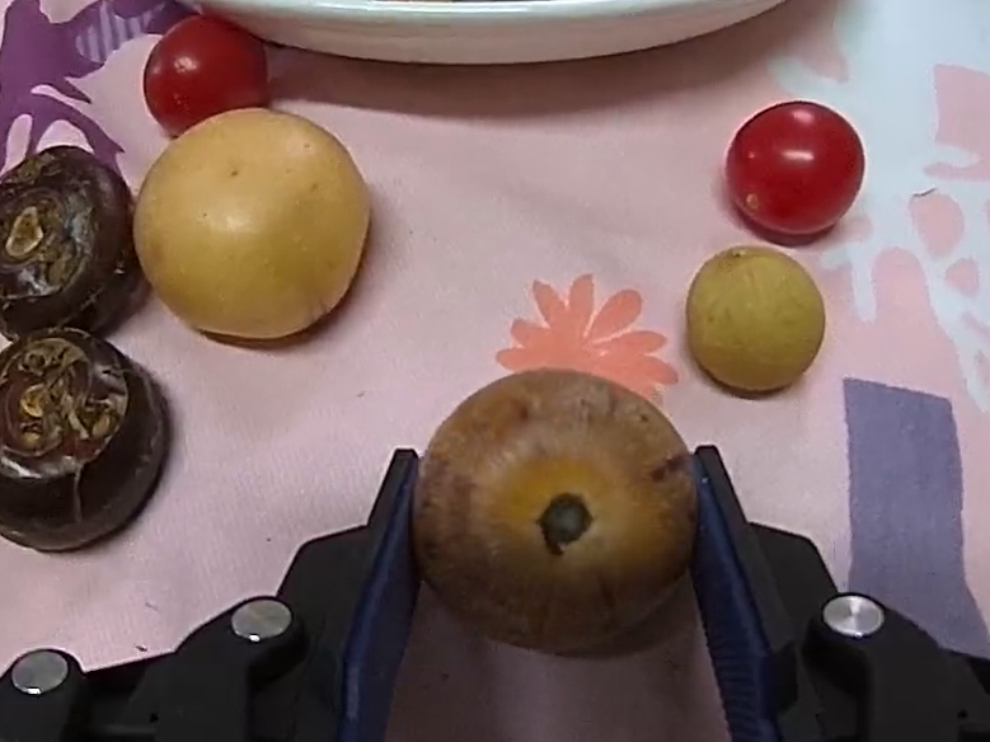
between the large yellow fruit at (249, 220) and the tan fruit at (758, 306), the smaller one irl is the tan fruit.
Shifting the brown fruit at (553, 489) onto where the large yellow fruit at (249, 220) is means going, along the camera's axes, 0.053 m left, 0.037 m up and 0.028 m forward.
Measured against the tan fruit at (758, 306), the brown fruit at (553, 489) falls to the left in the image.
